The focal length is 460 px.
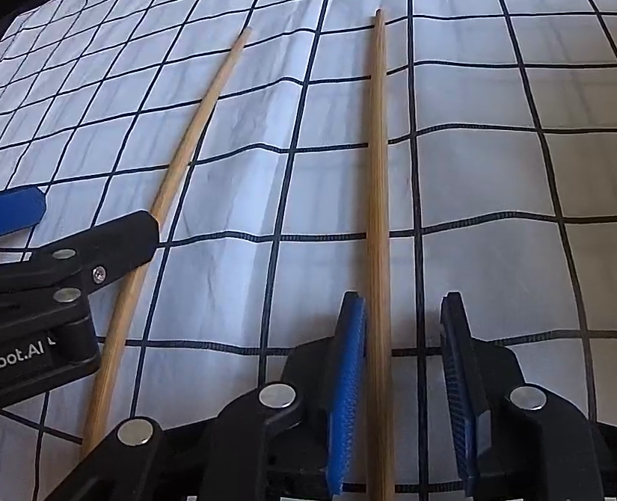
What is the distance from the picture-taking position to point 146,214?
6.16 inches

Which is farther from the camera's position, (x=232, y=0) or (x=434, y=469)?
(x=232, y=0)

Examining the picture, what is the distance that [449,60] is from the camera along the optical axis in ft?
0.570

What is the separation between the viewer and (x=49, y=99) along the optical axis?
0.267 m

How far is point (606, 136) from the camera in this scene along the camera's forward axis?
13.5cm

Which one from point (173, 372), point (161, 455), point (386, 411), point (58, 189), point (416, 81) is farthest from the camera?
point (58, 189)

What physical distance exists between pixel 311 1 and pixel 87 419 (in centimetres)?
22.3

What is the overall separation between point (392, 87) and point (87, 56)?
0.231 meters

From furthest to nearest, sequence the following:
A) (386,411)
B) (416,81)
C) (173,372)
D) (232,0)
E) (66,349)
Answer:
(232,0)
(416,81)
(173,372)
(386,411)
(66,349)

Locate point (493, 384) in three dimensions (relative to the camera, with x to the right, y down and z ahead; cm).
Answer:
(3.5, 2.7, 8.1)

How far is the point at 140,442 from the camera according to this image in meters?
0.070

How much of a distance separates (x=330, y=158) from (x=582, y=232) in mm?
92

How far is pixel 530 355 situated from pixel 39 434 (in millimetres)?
174

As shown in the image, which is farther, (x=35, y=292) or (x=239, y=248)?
(x=239, y=248)

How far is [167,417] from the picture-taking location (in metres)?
0.134

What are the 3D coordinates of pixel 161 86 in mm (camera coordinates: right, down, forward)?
(-81, -84, 225)

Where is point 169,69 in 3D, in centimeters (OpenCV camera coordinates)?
(-8.0, -9.6, 23.2)

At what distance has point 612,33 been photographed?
0.518 feet

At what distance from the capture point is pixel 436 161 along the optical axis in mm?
150

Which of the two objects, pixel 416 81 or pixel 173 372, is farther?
pixel 416 81

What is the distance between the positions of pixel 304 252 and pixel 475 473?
0.096m

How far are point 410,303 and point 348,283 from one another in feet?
0.068

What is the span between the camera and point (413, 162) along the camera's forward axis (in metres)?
0.152
